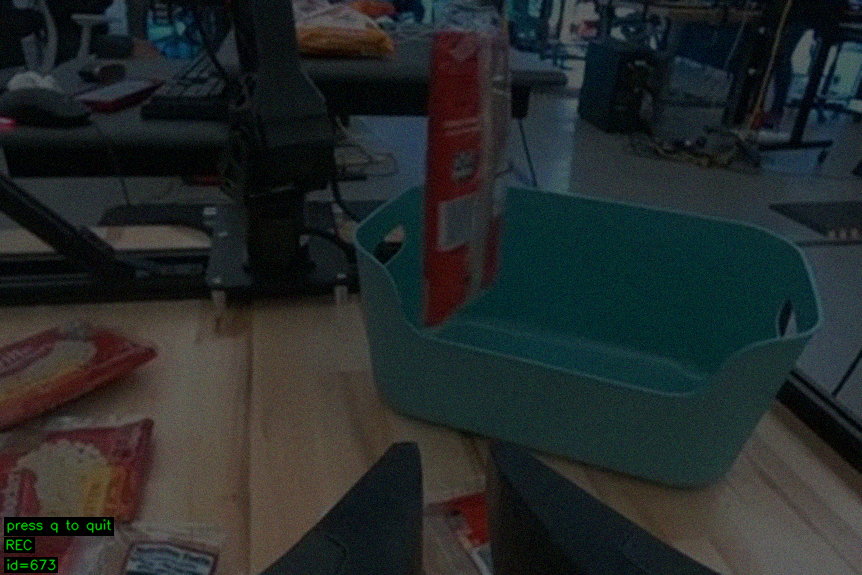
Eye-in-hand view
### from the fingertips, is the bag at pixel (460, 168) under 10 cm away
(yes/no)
No

